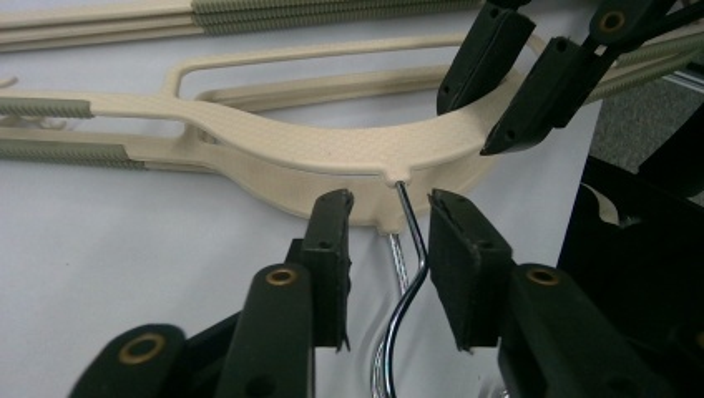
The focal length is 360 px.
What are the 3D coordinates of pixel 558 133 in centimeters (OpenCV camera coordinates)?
(9.9, -3.2, 17.2)

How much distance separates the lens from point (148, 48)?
7.24 inches

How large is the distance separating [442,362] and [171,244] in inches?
4.59

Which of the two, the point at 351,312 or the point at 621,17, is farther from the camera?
the point at 351,312

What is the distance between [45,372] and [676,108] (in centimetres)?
133.5

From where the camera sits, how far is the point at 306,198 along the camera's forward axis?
0.465ft

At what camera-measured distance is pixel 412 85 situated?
0.177 metres

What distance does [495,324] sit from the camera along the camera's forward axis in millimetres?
75

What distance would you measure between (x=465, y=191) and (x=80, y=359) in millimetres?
164

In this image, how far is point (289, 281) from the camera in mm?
70

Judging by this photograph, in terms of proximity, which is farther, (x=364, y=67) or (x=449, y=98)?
(x=364, y=67)

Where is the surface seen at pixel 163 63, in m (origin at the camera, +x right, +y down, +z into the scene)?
(-0.095, -0.068, 0.181)

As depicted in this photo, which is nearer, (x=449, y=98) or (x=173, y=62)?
(x=449, y=98)

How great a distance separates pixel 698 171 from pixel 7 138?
1.759ft

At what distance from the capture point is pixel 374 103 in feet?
0.575

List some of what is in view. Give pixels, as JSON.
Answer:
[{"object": "chrome hook", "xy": [422, 264]}]

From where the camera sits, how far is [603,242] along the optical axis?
0.873ft

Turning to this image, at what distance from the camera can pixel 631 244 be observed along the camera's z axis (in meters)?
0.266
